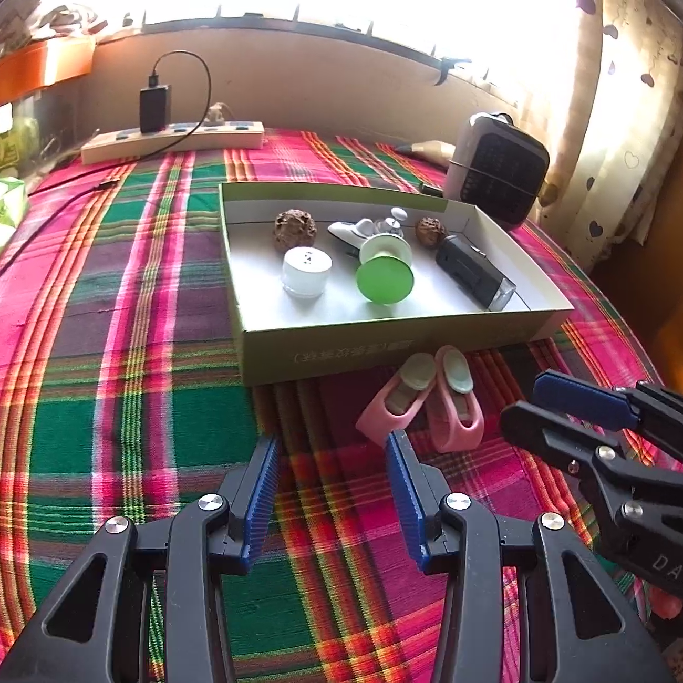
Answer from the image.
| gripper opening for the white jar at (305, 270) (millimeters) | 26 |
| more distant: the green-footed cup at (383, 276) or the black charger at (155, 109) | black charger |
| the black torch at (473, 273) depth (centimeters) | 21.2 |
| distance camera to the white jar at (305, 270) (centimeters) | 16.9 |
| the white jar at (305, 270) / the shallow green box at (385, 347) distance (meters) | 0.061 |
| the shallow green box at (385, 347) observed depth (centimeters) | 14.7 |
